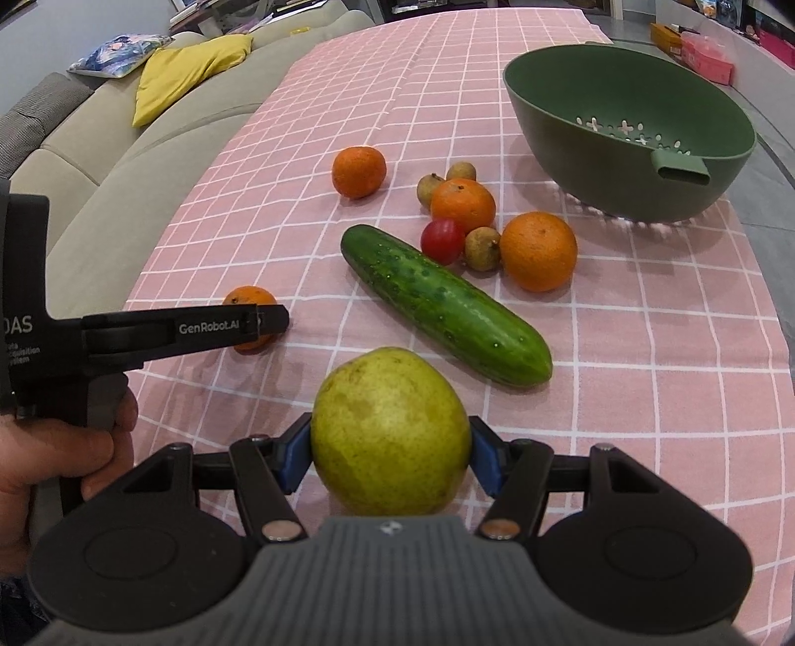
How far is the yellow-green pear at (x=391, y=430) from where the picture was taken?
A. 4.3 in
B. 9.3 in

A.

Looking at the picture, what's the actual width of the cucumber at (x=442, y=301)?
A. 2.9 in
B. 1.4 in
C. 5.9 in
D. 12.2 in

B.

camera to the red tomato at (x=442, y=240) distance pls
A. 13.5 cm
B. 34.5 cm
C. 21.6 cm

C.

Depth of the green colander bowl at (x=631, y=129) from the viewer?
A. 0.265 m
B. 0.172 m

A.

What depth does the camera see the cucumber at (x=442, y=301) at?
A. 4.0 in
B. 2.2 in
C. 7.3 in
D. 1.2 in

C.

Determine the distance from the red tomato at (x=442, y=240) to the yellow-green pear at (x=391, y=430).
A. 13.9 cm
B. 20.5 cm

A.

